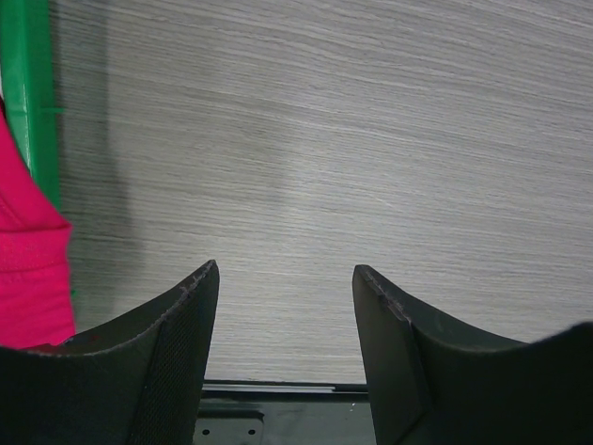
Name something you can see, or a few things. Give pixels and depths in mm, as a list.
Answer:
- green tray [33,90]: 181 mm

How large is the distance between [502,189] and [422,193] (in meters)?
0.073

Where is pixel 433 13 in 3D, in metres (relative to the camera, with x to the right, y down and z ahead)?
(0.096, -0.146, 0.256)

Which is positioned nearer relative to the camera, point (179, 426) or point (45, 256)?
point (179, 426)

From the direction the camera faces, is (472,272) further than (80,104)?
Yes

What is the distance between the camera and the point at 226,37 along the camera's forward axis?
0.783 ft

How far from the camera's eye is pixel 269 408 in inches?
13.04

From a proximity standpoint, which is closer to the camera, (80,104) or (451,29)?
(80,104)

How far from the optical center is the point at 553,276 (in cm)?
34.5

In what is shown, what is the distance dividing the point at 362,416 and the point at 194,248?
23.1cm

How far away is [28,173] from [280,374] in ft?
0.799

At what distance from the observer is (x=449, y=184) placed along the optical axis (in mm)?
297

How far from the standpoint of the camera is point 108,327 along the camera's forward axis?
0.083 m

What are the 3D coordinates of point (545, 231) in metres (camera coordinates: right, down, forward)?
(0.224, 0.008, 0.328)

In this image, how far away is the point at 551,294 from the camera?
351 mm

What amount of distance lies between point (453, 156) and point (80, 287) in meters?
0.301

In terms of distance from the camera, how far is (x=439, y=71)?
0.269m

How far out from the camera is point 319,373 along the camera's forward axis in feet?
1.085
